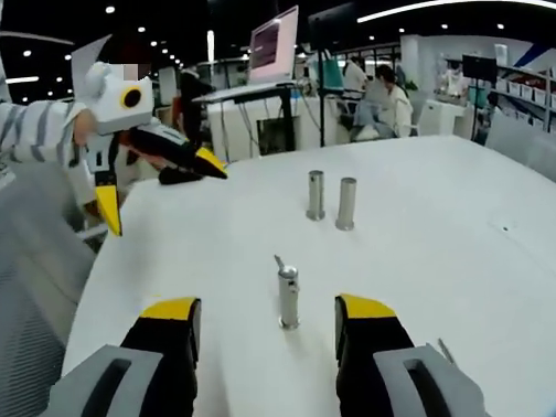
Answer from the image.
* **camera-to-spot at pixel x=297, y=355 distance (centimeters):** 15.5
* **the spot at pixel x=157, y=209 vs the spot at pixel x=374, y=285 closest:** spot at pixel x=374, y=285
* **estimated depth of the spot at pixel x=409, y=72 (centimeters):** 410.5
* **more remote of the spot at pixel x=84, y=139 and the spot at pixel x=412, y=61:** spot at pixel x=412, y=61
* **range the spot at pixel x=84, y=139 to the spot at pixel x=409, y=72 (centimeters):** 594.7
* **the spot at pixel x=226, y=302 depth value (centimeters):** 20.4
